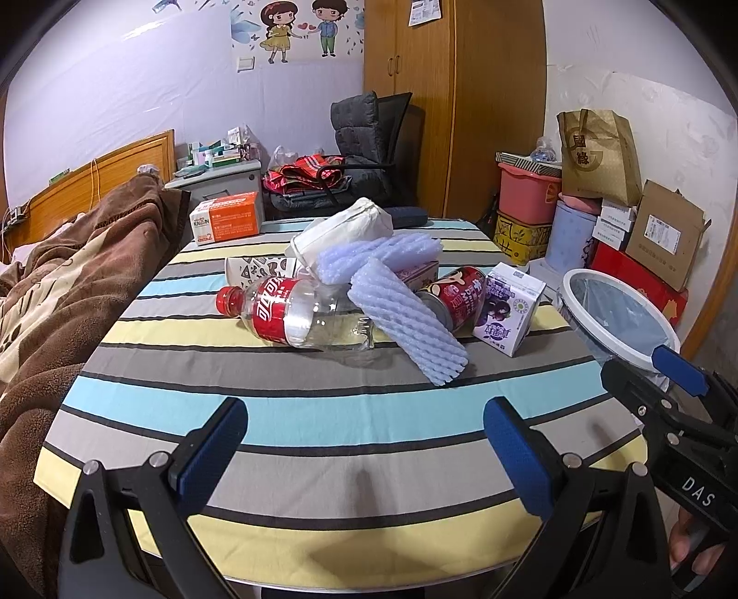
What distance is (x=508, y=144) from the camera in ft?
2.822

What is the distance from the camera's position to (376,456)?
16.9 centimetres

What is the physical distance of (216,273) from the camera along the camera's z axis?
36.4cm

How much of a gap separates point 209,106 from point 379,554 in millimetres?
1693

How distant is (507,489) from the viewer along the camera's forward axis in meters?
0.142

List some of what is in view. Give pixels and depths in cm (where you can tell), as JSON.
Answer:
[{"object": "clear cola bottle", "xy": [295, 314]}, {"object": "orange box", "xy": [229, 224], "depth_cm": 44.6}, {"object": "pale purple foam sleeve", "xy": [406, 323], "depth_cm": 18.9}, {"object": "table", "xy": [323, 443], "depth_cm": 17.6}]

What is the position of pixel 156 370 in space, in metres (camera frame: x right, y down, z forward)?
(-0.199, 0.050, 0.215)

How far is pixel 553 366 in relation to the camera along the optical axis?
0.229m

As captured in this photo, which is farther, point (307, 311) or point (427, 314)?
point (307, 311)

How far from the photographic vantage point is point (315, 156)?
42.63 inches

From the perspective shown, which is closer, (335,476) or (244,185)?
(335,476)

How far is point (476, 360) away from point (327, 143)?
1535mm

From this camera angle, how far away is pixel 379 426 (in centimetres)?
18.8

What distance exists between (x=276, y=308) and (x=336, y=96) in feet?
5.114

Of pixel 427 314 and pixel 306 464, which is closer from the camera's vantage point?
pixel 306 464

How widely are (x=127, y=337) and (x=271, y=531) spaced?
10.89 inches

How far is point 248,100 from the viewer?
3.448 feet

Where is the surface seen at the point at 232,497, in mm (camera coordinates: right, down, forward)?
(-82, 112, 137)
